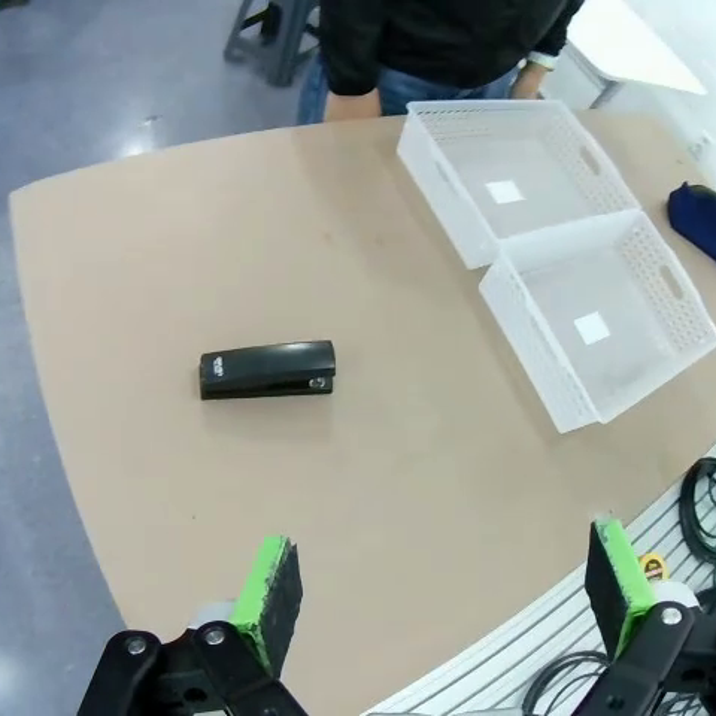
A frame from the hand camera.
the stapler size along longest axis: 11.4 cm
